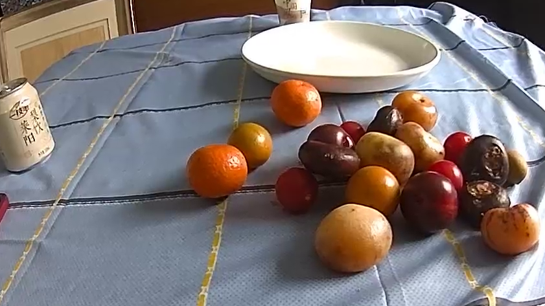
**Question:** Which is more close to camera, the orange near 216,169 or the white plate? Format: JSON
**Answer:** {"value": "orange"}

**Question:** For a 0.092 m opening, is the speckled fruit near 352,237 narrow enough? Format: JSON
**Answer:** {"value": true}

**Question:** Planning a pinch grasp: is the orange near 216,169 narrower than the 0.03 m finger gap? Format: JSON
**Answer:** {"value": false}

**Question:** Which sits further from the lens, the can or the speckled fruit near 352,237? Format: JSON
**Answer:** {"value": "can"}

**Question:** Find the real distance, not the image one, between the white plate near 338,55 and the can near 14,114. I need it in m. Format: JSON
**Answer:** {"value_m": 0.427}

